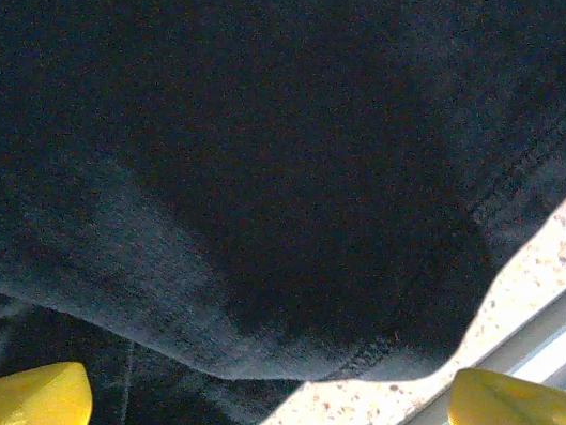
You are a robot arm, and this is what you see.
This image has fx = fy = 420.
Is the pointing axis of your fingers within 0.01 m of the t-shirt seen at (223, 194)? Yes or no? No.
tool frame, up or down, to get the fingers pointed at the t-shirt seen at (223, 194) Up.
